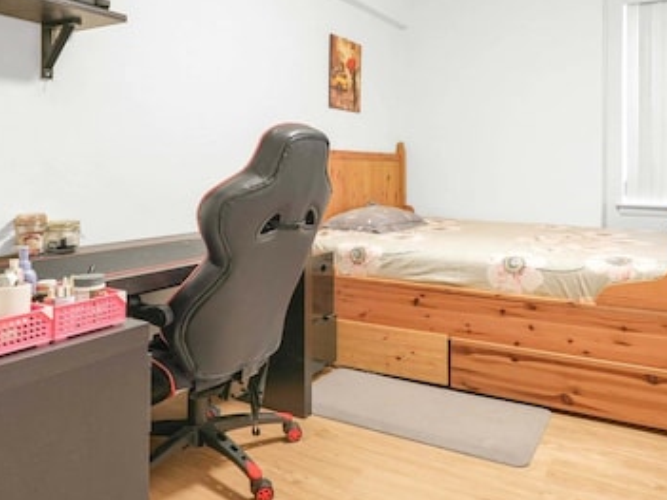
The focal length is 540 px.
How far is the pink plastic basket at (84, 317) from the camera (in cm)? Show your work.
Edges: (51, 324), (127, 302)
Real size: about 16.8 cm
Size in pixels = sqrt((127 - 51)^2 + (324 - 302)^2) = 79 px
Depth = focal length * real size / size in pixels = 540 * 16.8 / 79 = 114.8 cm
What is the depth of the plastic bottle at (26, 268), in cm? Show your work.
Edges: (22, 245), (34, 287)
Real size: about 10.6 cm
Size in pixels = sqrt((34 - 22)^2 + (287 - 245)^2) = 44 px
Depth = focal length * real size / size in pixels = 540 * 10.6 / 44 = 130.1 cm
